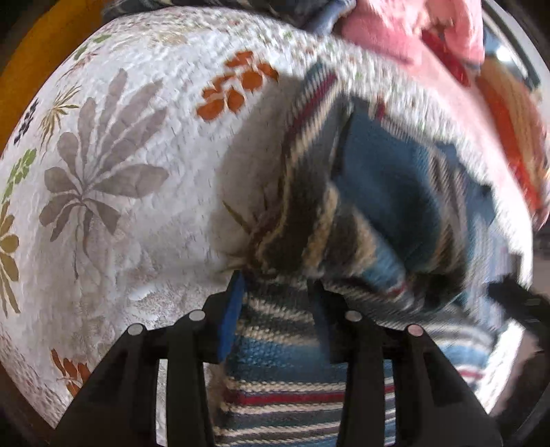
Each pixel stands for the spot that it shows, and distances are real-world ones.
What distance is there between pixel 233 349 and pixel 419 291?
0.490 feet

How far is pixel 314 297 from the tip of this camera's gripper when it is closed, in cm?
3.8

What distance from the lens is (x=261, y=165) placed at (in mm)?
149

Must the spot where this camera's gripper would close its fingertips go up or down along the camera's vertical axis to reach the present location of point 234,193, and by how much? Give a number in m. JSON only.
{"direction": "up", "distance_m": 0.057}

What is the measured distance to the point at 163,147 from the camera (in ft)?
0.439

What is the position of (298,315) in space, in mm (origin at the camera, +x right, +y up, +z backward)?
(15, -58, -129)

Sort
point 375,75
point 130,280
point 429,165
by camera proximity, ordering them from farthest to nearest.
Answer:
point 375,75 > point 429,165 > point 130,280

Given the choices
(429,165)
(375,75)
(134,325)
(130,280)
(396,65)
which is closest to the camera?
(134,325)

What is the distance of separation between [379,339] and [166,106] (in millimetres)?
204

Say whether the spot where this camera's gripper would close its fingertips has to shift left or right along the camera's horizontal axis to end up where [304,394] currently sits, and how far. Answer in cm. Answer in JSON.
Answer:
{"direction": "right", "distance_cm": 2.1}

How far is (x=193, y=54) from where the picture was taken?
0.149 meters

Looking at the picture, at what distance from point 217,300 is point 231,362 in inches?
2.33

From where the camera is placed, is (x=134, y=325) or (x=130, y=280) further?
(x=130, y=280)

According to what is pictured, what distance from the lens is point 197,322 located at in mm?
72

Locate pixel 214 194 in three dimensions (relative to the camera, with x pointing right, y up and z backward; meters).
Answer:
(-0.042, 0.022, -0.139)

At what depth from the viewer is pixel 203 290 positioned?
0.413 feet

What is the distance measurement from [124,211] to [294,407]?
0.616 ft

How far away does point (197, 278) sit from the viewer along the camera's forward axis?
12.7 cm

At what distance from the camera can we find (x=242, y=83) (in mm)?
153

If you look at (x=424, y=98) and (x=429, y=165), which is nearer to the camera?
(x=429, y=165)

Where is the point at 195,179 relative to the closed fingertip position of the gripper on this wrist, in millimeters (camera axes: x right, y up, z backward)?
(-55, 67, -6)

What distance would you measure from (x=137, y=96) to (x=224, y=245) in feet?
0.521

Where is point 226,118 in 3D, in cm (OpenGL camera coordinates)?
(-3.8, 8.4, -14.6)

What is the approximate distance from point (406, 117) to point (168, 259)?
28.6 cm

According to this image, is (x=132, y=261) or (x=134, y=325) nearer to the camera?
(x=134, y=325)

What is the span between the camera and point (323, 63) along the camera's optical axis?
181 mm

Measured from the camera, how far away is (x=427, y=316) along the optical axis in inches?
5.96
